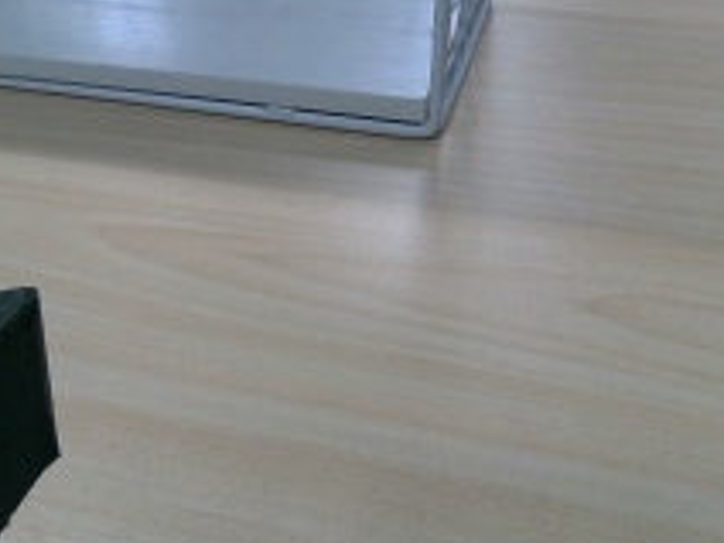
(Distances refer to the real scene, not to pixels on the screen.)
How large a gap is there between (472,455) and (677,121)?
7.08 inches

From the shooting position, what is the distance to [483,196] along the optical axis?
0.243 metres

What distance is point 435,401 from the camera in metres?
0.176

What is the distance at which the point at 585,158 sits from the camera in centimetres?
26.1

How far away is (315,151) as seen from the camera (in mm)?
266

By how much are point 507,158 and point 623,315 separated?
0.270ft

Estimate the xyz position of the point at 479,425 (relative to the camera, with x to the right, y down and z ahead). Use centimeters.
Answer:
(2.7, 3.5, 17.1)

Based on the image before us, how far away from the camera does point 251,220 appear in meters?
0.233

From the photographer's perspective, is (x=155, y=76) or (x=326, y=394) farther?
(x=155, y=76)

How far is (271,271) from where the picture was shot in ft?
0.700

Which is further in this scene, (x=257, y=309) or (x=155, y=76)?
(x=155, y=76)

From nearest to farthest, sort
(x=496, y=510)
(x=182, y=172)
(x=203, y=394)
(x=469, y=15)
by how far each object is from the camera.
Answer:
(x=496, y=510), (x=203, y=394), (x=182, y=172), (x=469, y=15)

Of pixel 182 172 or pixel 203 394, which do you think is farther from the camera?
pixel 182 172

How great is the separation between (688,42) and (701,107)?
0.069 metres

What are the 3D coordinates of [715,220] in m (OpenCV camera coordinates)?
(0.109, -0.016, 0.233)

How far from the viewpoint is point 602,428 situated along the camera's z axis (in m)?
0.170

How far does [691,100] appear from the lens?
11.66 inches

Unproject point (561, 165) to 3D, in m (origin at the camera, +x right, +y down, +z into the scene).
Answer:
(0.068, -0.037, 0.258)

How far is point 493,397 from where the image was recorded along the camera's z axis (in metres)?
0.177

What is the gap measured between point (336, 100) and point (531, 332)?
0.121 metres

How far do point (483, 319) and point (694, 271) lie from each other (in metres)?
0.065

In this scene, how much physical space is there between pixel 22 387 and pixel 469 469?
4.10 inches

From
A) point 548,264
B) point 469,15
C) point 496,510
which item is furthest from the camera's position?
point 469,15
